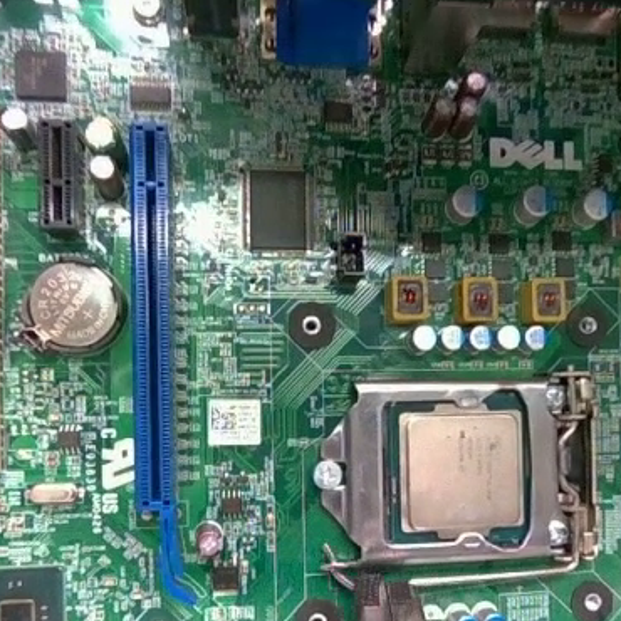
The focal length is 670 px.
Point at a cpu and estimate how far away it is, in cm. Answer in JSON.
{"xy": [462, 467], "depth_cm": 16.8}
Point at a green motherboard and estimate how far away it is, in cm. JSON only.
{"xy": [239, 534], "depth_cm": 16.6}
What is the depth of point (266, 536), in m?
0.17
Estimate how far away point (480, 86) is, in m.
0.16
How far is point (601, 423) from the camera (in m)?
0.18
